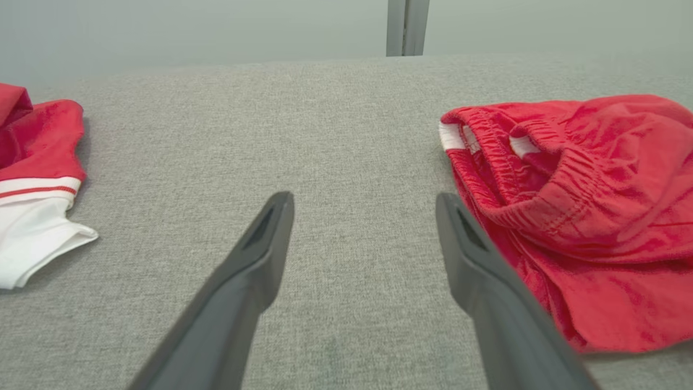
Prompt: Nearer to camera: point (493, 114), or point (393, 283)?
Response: point (393, 283)

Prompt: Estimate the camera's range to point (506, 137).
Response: 193 mm

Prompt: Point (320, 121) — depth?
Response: 269 mm

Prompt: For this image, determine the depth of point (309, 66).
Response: 363 mm

